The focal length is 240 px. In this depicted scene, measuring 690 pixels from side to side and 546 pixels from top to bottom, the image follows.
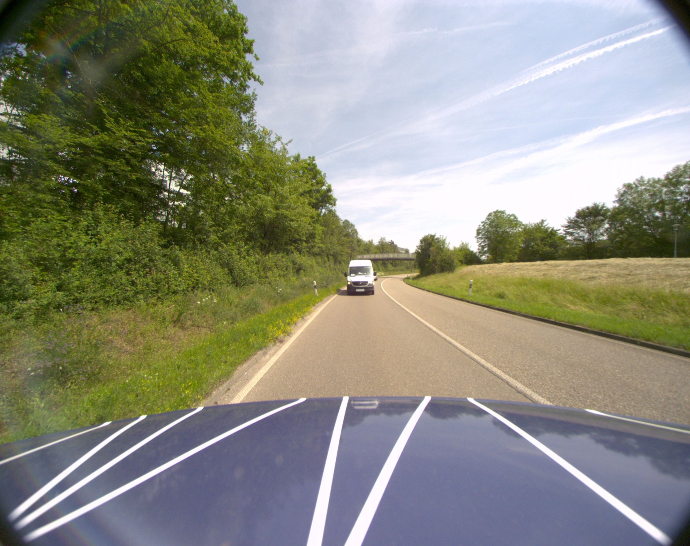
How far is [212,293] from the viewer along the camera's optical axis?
31.4ft

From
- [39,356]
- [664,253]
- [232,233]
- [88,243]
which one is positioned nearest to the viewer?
[39,356]

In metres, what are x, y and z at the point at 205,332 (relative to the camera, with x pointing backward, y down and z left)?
(-6.83, 1.59, 3.97)

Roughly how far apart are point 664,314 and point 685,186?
40.8m

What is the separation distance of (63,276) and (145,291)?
69.6 inches

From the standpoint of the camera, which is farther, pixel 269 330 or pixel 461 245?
pixel 461 245

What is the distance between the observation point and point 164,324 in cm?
593

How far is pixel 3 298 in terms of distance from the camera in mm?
3845

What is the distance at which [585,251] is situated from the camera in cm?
4091

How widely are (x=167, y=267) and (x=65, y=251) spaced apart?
391cm

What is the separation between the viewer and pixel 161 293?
276 inches

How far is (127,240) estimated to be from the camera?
6402 millimetres

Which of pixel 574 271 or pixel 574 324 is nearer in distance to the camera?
pixel 574 324

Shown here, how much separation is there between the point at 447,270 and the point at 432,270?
5.04m

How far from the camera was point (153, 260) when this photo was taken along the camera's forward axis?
276 inches

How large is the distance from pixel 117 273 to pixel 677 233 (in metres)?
46.0

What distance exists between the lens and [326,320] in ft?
28.6

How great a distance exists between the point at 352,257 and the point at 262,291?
4698cm

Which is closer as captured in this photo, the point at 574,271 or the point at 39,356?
the point at 39,356

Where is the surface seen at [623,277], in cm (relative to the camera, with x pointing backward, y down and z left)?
(-1167, 10, -1333)

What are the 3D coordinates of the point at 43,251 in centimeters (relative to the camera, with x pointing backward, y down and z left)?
(-455, -46, 569)

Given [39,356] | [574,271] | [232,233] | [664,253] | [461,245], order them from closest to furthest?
[39,356] < [232,233] < [574,271] < [664,253] < [461,245]

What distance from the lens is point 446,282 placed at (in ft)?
83.4
